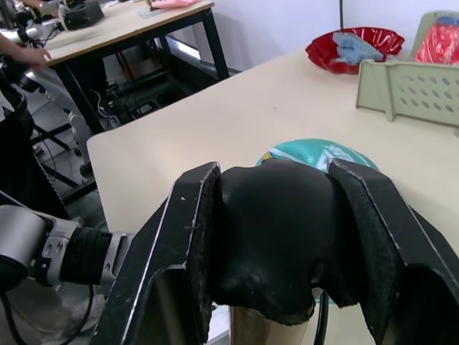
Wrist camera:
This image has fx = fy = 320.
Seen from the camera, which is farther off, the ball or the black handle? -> The ball
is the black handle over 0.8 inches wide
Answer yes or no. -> Yes
